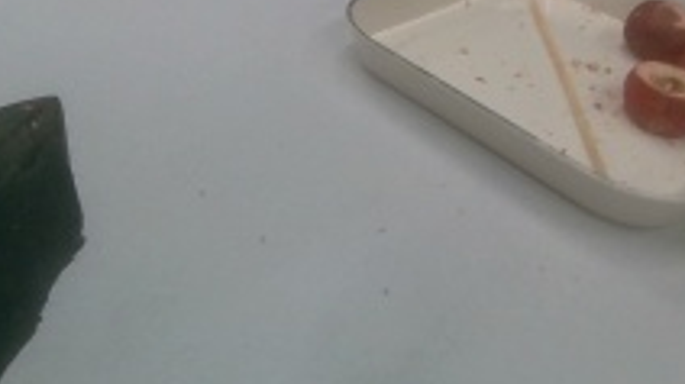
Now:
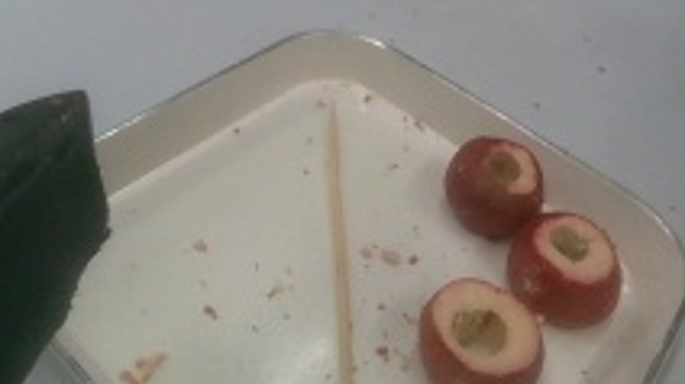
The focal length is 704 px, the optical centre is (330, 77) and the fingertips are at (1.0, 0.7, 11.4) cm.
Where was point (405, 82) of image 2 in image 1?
out of view
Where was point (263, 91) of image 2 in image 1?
out of view
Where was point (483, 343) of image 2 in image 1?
[672, 88]
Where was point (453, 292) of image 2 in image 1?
[646, 65]
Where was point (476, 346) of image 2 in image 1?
[668, 88]
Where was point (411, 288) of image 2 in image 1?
[610, 81]
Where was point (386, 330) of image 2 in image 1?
[597, 97]
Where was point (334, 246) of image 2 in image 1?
[552, 60]
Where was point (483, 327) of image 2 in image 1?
[670, 82]
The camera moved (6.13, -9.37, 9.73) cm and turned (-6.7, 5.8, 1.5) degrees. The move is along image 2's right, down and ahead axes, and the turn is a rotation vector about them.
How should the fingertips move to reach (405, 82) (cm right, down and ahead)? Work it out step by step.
In image 1: out of view, so can't triangulate
Depth by eye ≈ 25.6 cm
Right of the camera = (x − centre x) × depth ÷ focal length = (405 − 330) × 25.6 ÷ 704 = 2.7 cm
Down from the camera = (y − centre y) × depth ÷ focal length = (82 − 77) × 25.6 ÷ 704 = 0.2 cm
From the fingertips = (right, down, depth) − fingertips = (2.7, 0.2, 25.6) − (1.0, 0.7, 11.4) = (1.7, -0.5, 14.2) cm
Between the fingers? no
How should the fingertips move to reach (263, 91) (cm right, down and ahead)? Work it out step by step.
In image 1: out of view, so can't triangulate
Depth by eye ≈ 24.5 cm
Right of the camera = (x − centre x) × depth ÷ focal length = (263 − 330) × 24.5 ÷ 704 = -2.3 cm
Down from the camera = (y − centre y) × depth ÷ focal length = (91 − 77) × 24.5 ÷ 704 = 0.5 cm
From the fingertips = (right, down, depth) − fingertips = (-2.3, 0.5, 24.5) − (1.0, 0.7, 11.4) = (-3.3, -0.2, 13.1) cm
Between the fingers? no
